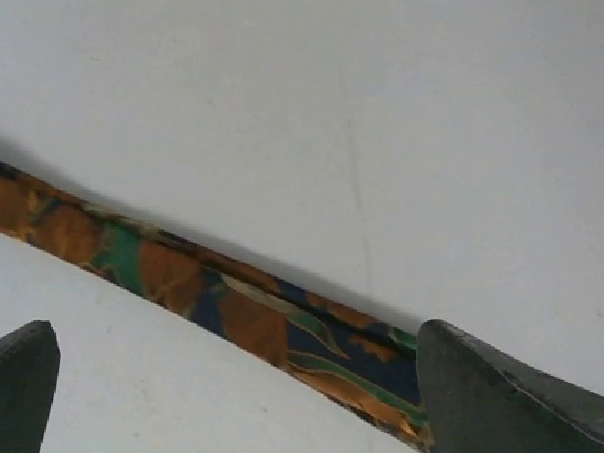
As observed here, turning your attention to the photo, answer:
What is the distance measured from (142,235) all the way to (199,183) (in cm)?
4.1

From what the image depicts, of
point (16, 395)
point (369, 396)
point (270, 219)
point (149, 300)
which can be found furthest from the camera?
point (149, 300)

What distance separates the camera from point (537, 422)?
90 millimetres

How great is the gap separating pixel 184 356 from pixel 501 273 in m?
0.16

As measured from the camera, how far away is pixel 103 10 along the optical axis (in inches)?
12.24

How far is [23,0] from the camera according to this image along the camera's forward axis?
330mm

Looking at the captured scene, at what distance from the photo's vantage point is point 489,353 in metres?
0.12

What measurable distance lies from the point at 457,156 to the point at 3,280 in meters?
0.28

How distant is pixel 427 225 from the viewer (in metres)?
0.27

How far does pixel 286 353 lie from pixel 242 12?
15.7 cm

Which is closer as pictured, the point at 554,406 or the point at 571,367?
the point at 554,406

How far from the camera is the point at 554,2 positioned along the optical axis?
238 mm

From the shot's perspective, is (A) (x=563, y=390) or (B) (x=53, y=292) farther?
(B) (x=53, y=292)

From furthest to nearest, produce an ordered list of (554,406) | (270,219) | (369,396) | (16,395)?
(270,219) > (369,396) > (16,395) > (554,406)

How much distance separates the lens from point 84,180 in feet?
1.08

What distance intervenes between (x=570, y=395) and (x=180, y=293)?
8.86 inches

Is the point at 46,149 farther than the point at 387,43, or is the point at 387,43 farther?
the point at 46,149

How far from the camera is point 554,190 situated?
9.69 inches

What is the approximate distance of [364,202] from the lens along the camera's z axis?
274 millimetres

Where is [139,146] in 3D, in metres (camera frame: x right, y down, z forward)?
(-0.085, -0.041, 0.314)

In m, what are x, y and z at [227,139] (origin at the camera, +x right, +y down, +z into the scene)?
(-0.037, -0.041, 0.295)

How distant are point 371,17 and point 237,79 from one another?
0.218 feet

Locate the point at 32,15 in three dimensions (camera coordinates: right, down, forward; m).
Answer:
(-0.149, -0.116, 0.329)
